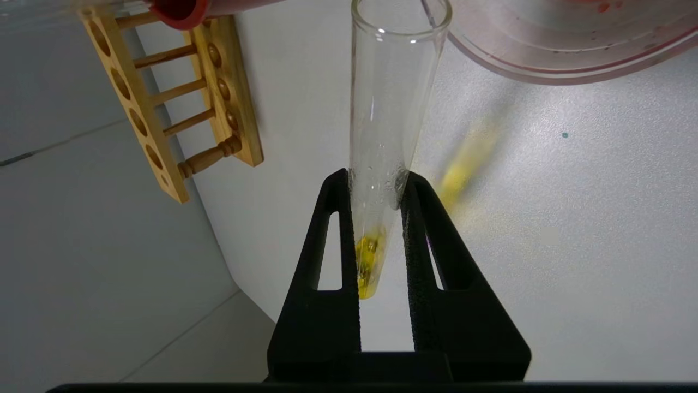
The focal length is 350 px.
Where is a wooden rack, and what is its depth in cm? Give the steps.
Location: (211, 48)
Opposite edges: (124, 110), (241, 55)
Apparent span = √((241 − 124)² + (110 − 55)²) = 129 px
Actual span ≈ 9.5 cm
Distance from the camera = focal length × actual span ÷ apparent span = 350 × 9.5 ÷ 129 = 25.8 cm
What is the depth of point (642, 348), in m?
0.167
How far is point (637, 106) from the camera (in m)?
0.123
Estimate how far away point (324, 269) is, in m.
0.369
